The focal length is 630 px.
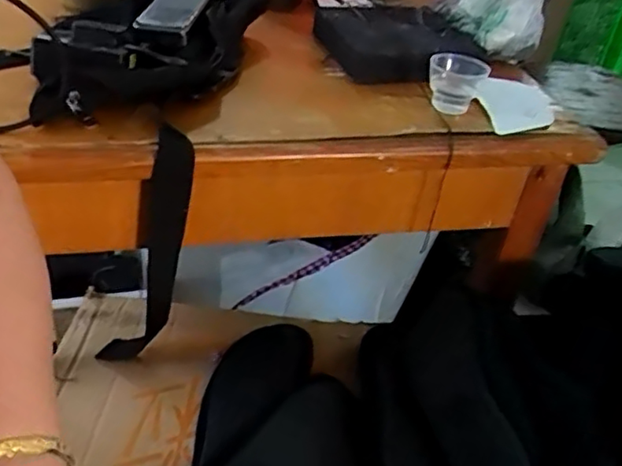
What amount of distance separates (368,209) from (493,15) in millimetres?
274

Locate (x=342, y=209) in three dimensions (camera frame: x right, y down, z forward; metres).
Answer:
(0.030, -0.022, 0.595)

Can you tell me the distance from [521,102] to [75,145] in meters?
0.432

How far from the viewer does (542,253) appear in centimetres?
126.4

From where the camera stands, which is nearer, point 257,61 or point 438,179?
point 438,179

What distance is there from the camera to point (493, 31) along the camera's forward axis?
2.259 feet

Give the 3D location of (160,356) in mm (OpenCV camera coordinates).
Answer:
(-164, 135, 683)

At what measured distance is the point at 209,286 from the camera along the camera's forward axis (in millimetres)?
1129

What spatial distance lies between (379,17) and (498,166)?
0.246 meters

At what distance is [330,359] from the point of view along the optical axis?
700 mm

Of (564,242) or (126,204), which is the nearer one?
(126,204)

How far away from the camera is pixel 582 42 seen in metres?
1.821

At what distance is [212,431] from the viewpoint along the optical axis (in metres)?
0.576

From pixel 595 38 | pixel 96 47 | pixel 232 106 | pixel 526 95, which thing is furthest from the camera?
pixel 595 38

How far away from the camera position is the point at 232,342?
686 millimetres

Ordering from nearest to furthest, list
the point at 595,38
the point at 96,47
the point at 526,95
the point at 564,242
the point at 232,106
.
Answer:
the point at 96,47
the point at 232,106
the point at 526,95
the point at 564,242
the point at 595,38

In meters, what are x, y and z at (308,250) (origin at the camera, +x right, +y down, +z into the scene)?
(-0.005, 0.031, 1.115)

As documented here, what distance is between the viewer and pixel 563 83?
1096 mm

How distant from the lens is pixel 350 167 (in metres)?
0.554

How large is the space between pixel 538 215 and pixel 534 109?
116 mm

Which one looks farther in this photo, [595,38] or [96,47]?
[595,38]

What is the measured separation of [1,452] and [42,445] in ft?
0.058

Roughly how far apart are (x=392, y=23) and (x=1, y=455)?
23.34 inches
